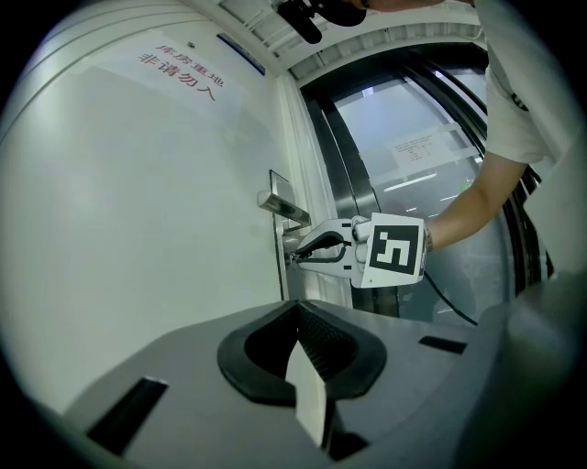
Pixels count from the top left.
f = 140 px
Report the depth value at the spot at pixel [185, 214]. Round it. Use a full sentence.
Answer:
As far as I can tell, the spot at pixel [185, 214] is 14cm from the camera.
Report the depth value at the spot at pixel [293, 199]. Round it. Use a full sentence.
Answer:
As far as I can tell, the spot at pixel [293, 199] is 34cm from the camera.
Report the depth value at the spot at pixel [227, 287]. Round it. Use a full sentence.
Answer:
As far as I can tell, the spot at pixel [227, 287] is 16cm from the camera.
